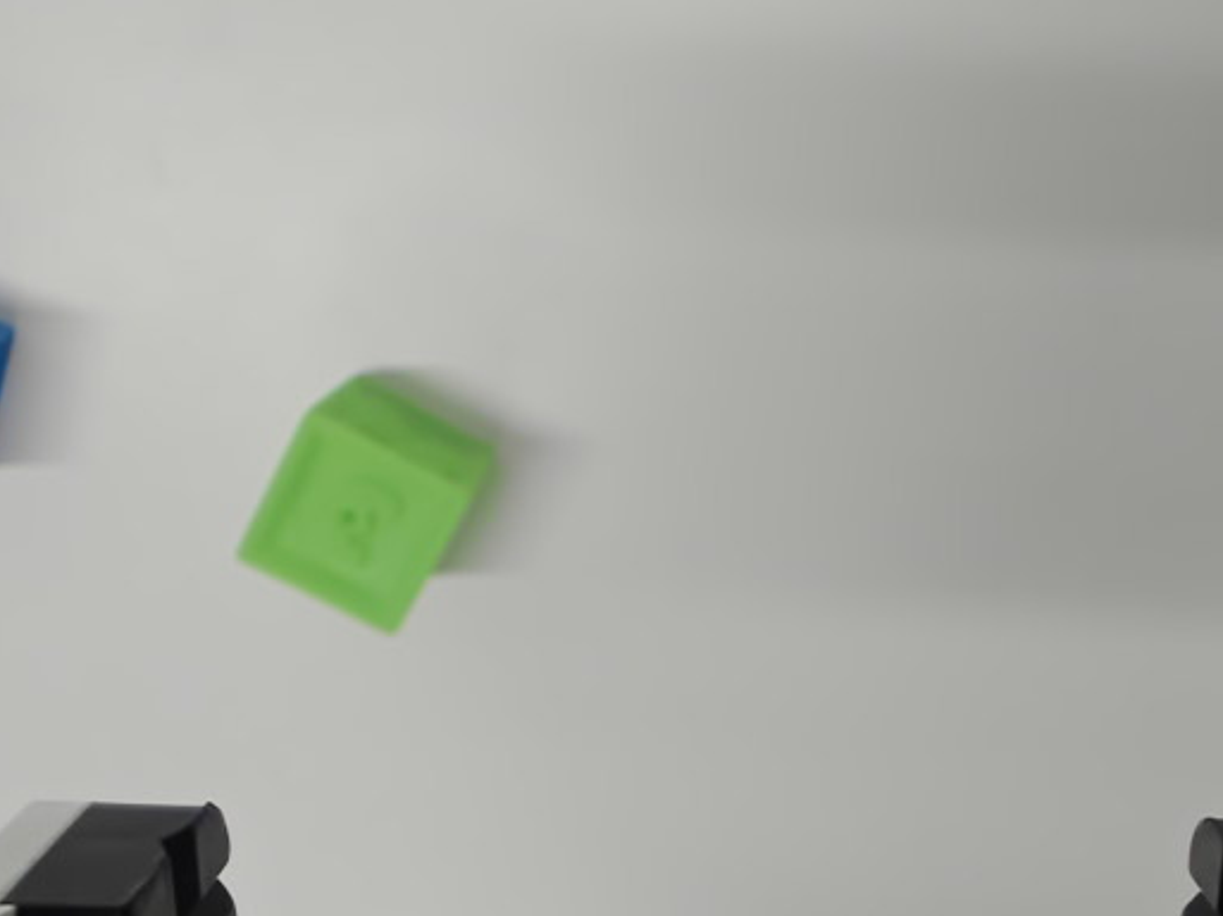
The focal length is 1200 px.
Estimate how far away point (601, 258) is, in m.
0.40
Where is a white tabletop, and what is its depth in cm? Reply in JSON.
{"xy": [954, 428], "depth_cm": 42.3}
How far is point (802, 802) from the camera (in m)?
0.47
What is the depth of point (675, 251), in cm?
40.1
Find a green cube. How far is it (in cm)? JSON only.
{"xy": [368, 504], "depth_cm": 37.4}
